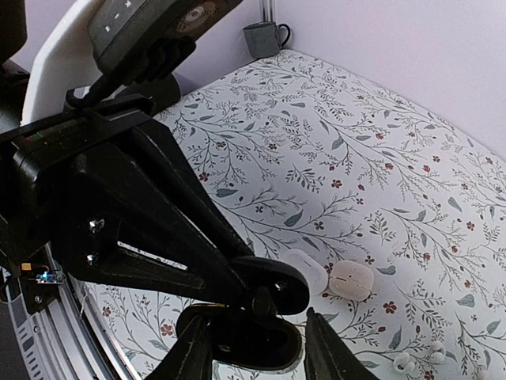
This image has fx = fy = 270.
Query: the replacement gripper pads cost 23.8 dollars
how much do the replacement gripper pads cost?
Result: 23.8 dollars
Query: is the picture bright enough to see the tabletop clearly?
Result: yes, it's well lit
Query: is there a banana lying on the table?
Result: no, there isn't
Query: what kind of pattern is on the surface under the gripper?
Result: leafy branches with small flowers
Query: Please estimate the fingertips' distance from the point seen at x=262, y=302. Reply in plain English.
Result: Roughly 0.010 m.
